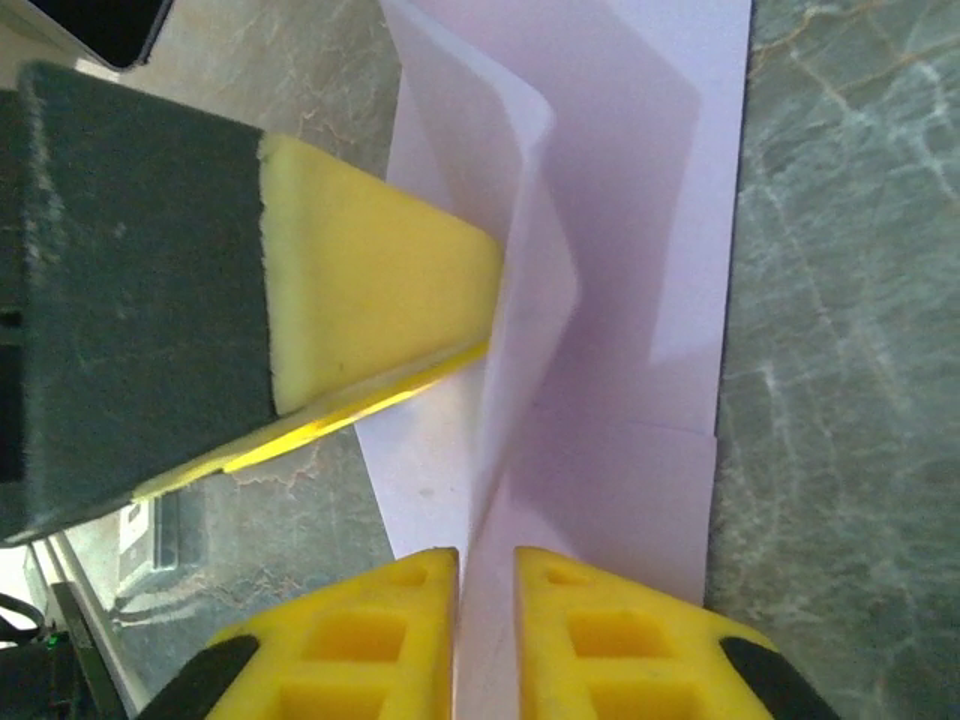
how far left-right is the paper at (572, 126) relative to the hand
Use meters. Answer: Right 0.016 m
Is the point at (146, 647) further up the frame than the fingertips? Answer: No
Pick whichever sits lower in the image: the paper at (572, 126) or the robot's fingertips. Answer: The robot's fingertips
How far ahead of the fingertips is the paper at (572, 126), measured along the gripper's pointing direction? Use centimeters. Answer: 5.2 cm
